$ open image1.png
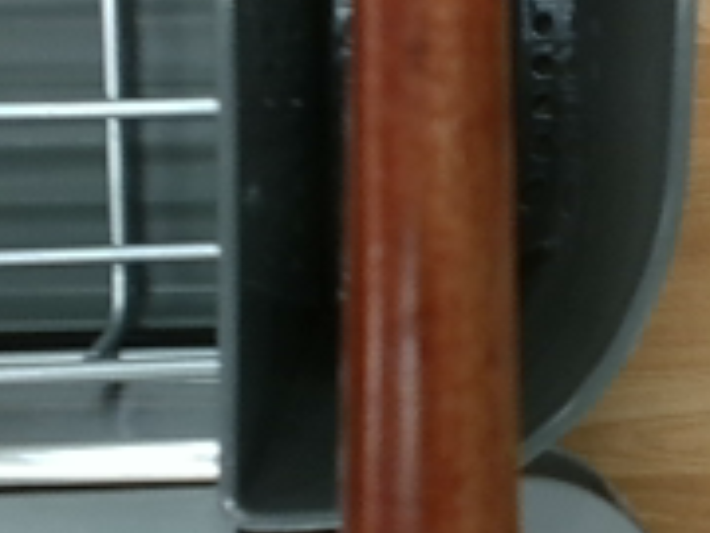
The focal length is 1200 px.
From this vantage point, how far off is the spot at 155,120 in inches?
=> About 10.1 inches
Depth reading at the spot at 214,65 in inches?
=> About 10.0 inches
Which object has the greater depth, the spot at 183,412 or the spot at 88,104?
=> The spot at 88,104
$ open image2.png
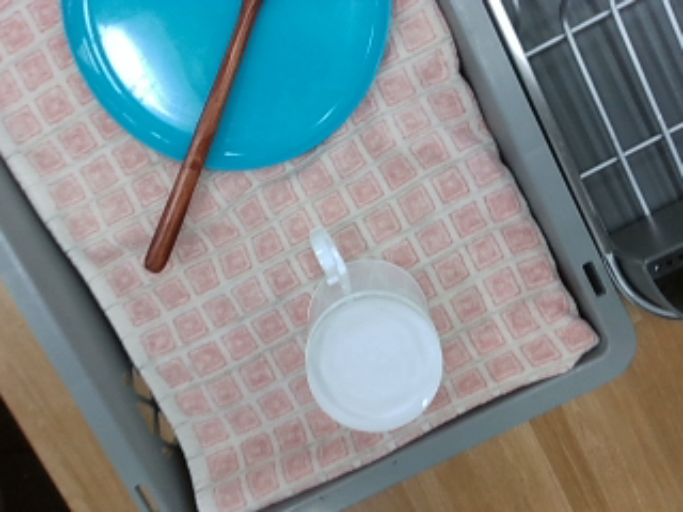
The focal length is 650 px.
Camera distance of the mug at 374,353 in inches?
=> About 12.3 inches
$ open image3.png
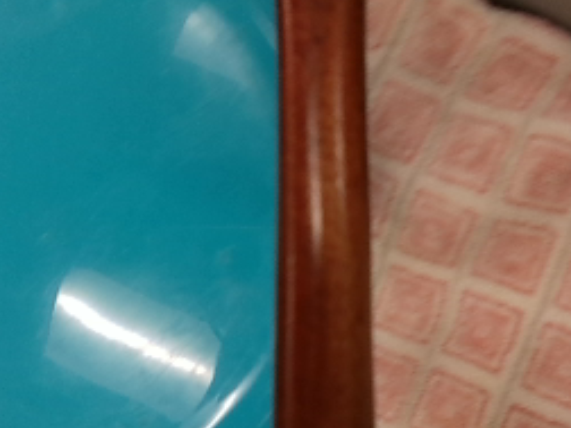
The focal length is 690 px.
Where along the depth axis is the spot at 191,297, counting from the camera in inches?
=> About 7.4 inches
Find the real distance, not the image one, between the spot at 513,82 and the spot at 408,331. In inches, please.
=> About 2.8 inches
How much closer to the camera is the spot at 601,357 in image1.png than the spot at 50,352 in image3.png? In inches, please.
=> 1.9 inches
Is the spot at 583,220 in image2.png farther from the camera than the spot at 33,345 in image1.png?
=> Yep
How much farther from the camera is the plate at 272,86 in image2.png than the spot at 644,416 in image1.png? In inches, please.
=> 2.2 inches
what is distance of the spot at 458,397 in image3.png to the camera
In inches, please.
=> About 7.3 inches
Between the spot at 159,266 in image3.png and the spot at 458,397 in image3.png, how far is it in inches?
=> About 3.4 inches
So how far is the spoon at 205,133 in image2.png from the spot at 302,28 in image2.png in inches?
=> About 3.1 inches
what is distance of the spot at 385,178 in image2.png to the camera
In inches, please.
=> About 14.9 inches
